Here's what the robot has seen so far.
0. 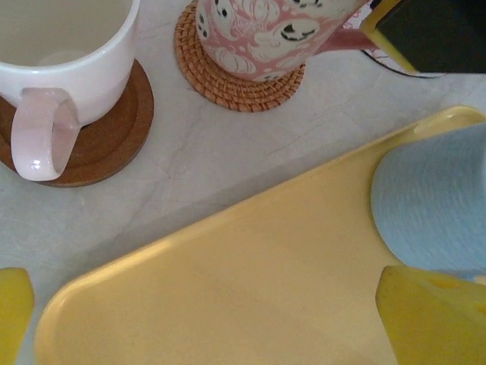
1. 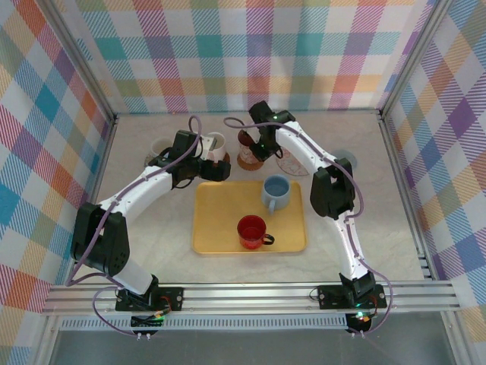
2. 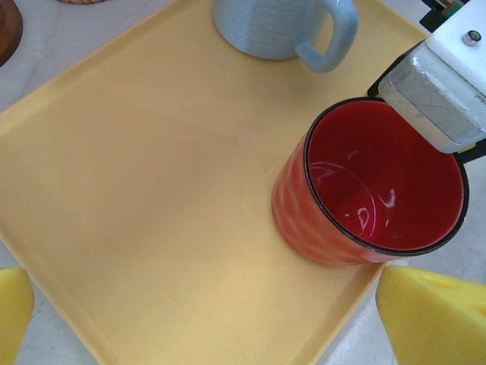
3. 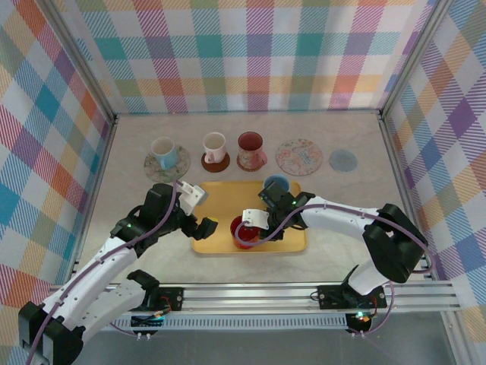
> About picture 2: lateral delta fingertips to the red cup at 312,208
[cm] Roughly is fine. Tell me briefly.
Something like 6 centimeters to the right.
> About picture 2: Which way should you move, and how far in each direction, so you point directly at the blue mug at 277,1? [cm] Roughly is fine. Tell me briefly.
Correction is 6 centimeters to the right and 6 centimeters up.
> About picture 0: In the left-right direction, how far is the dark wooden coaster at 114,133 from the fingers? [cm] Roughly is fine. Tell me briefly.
Maybe 6 centimeters to the left.
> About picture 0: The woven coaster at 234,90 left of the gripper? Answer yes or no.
no
